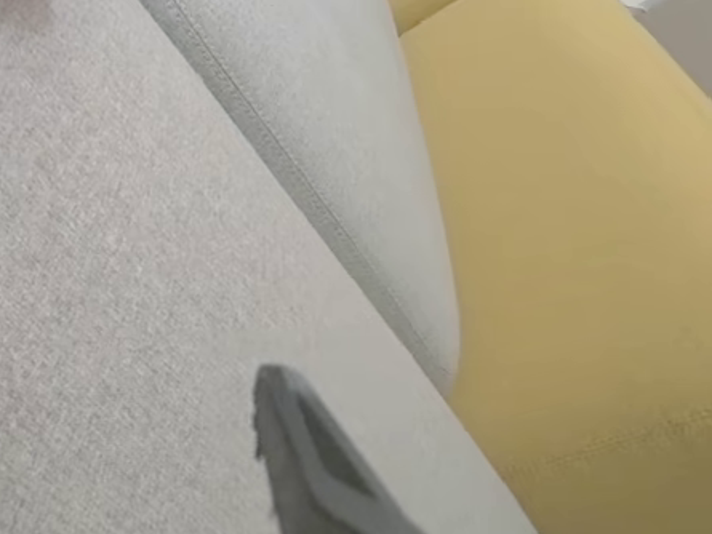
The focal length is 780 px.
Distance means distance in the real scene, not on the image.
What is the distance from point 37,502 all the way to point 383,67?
884mm

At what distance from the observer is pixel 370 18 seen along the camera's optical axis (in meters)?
1.098

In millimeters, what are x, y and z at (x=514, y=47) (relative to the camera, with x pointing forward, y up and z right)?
(1409, 348, 236)

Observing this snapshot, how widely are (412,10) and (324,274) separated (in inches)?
56.29

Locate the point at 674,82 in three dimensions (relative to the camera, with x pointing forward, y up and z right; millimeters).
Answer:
(1207, 237, 395)

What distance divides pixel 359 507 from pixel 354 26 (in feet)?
2.941

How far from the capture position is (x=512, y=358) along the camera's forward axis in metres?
0.888

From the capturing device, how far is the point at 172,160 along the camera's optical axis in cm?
31.3

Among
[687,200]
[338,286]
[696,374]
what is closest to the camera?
[338,286]

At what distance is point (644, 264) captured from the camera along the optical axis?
0.913 metres

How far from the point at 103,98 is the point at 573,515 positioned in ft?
2.233

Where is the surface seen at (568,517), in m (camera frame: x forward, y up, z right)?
(0.821, -0.238, 0.194)

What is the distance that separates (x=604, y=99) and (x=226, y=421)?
101.8cm

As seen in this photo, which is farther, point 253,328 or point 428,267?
point 428,267

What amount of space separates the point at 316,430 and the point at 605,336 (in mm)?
803

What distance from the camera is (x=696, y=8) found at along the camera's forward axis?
6.045 ft

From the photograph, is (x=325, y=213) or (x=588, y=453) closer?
(x=325, y=213)

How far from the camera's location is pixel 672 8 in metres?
1.890

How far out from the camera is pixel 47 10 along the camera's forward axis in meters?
0.277

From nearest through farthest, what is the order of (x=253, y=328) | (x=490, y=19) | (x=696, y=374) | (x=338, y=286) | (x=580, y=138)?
(x=253, y=328) < (x=338, y=286) < (x=696, y=374) < (x=580, y=138) < (x=490, y=19)

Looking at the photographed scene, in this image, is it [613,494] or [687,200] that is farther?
[687,200]

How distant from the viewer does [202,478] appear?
0.754ft

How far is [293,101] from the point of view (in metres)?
0.656
